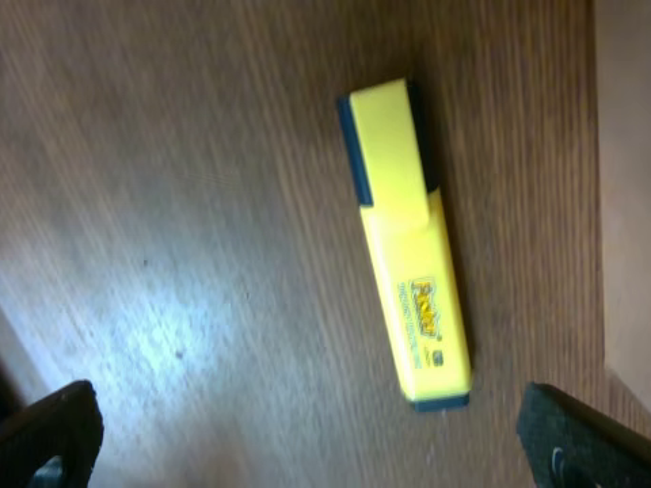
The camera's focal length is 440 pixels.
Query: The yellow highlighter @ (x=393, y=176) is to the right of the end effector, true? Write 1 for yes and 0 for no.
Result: 1
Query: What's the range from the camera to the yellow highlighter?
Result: 0.128 m
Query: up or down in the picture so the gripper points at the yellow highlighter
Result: up
